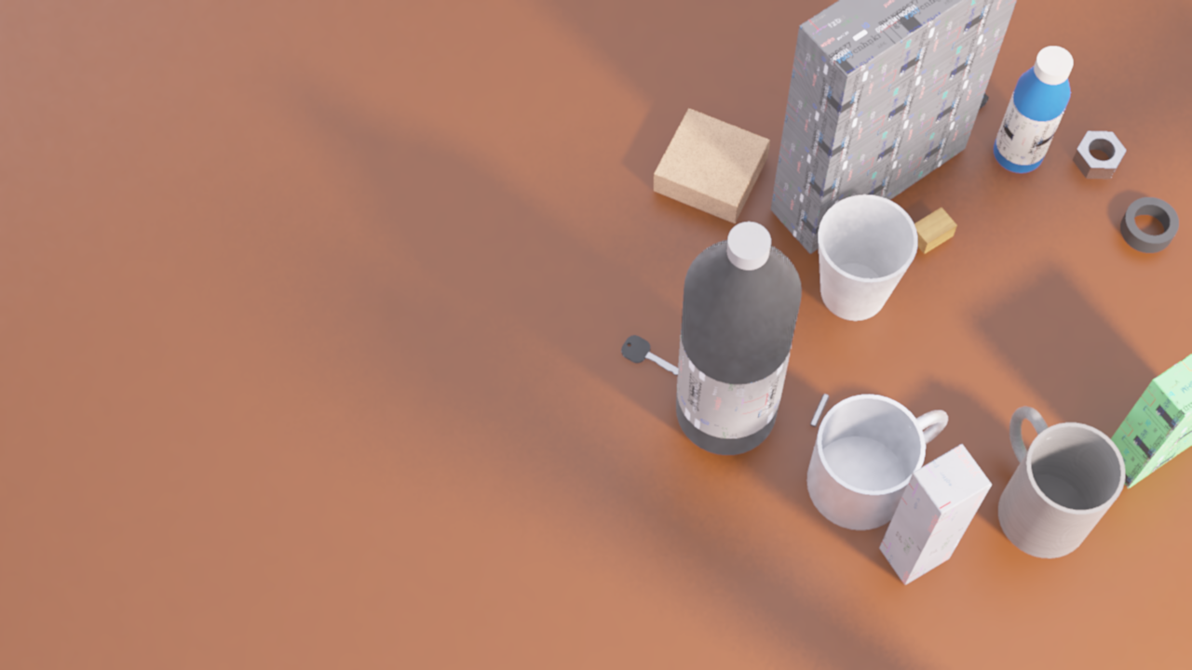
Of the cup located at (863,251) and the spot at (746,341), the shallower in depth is the spot at (746,341).
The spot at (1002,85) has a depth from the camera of 1.61m.
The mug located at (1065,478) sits 1.44m from the camera.
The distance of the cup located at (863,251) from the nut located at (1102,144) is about 0.26m.
